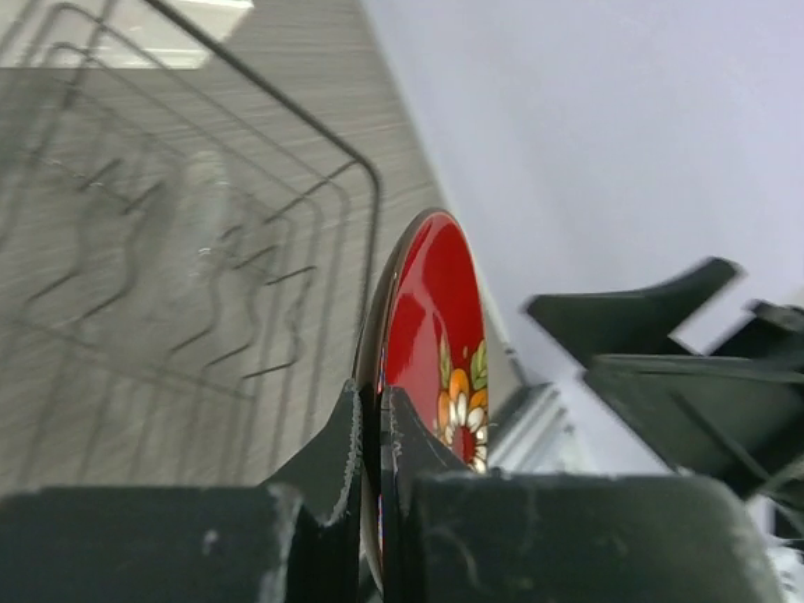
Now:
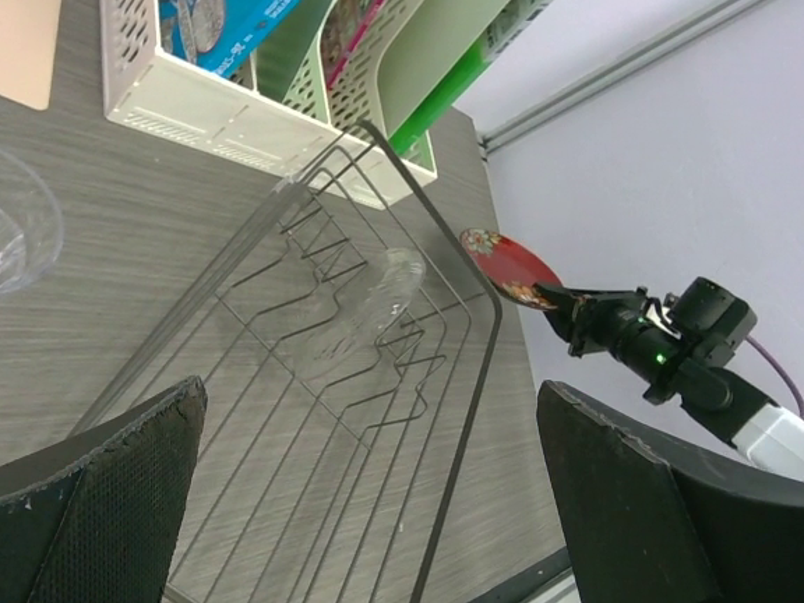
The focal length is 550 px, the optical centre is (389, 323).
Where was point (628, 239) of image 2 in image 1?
[532, 23]
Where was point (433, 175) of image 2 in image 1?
[244, 4]
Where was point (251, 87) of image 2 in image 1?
out of view
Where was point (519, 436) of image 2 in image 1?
hidden
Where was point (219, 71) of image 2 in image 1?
out of view
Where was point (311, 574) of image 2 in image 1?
hidden
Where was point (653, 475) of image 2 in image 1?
on the gripper
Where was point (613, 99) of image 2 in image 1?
out of view
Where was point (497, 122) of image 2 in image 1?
out of view
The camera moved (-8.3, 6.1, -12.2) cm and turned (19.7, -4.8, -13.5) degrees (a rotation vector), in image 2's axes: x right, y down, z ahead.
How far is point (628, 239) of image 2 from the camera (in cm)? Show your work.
Match in image 1: (532, 23)
Lens distortion: small
With the camera's turn undone = (532, 23) rotated by (-19.7, 4.8, 13.5) degrees = (605, 272)
Parallax in y = 272 - 239 = 33 px
Pixels from centre = 272 - 323 = -51 px
Depth = (focal length * move down - pixels from centre * move ahead) / parallax = (550 * 6.1 - (-51) * (-12.2)) / 33 = (3355 - 622.2) / 33 = 2732.8 / 33 = 82.8 cm
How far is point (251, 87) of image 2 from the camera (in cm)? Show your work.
Match in image 1: out of view, so can't triangulate
Depth by eye ~ 43.8 cm
